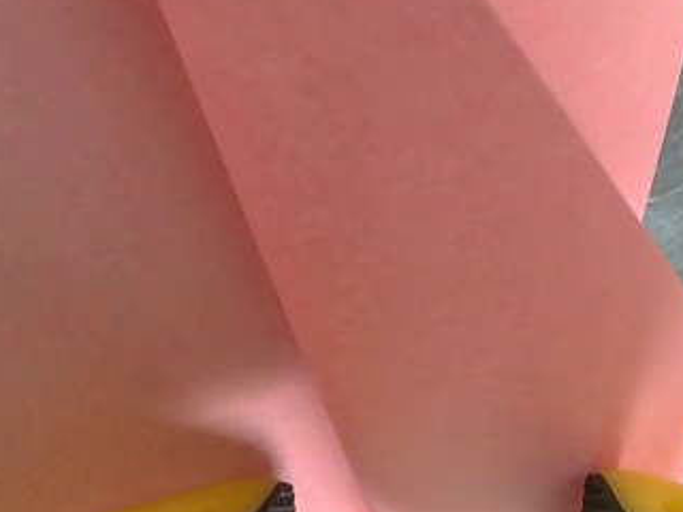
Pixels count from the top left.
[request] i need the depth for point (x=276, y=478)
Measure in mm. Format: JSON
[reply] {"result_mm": 92}
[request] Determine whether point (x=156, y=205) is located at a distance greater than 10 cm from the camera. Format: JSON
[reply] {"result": false}
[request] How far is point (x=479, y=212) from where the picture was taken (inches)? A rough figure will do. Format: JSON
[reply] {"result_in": 3}
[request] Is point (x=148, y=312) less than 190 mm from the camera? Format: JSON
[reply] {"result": true}
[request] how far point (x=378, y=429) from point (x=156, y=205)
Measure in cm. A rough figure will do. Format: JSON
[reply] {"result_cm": 4}
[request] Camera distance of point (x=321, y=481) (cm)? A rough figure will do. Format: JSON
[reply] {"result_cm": 10}
